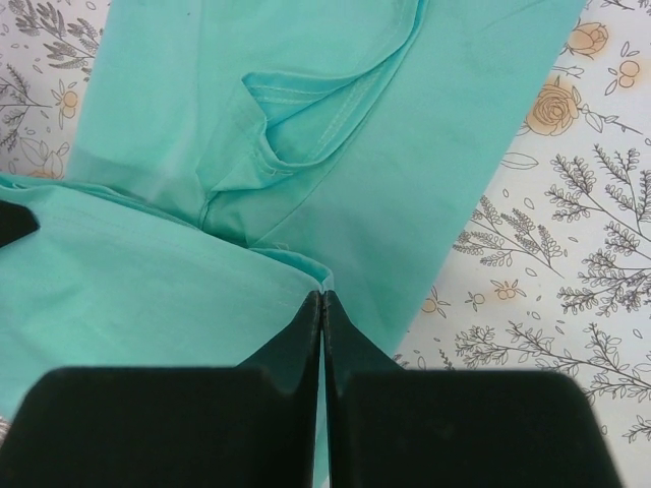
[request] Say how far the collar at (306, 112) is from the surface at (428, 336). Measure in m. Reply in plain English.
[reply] The direct distance between the collar at (306, 112) and the surface at (428, 336) works out to 0.142 m.
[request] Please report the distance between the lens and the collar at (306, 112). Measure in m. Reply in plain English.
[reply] The z-distance from the camera to the collar at (306, 112) is 0.220 m.
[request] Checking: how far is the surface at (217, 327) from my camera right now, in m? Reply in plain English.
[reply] In this image, the depth of the surface at (217, 327) is roughly 0.199 m.
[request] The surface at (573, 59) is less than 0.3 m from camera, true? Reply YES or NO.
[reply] YES
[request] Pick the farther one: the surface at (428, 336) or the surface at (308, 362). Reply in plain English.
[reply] Comparing the surface at (308, 362) and the surface at (428, 336), the more distant object is the surface at (428, 336).
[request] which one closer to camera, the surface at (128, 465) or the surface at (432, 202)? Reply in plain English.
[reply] Comparing the surface at (128, 465) and the surface at (432, 202), the smaller distance from the camera belongs to the surface at (128, 465).
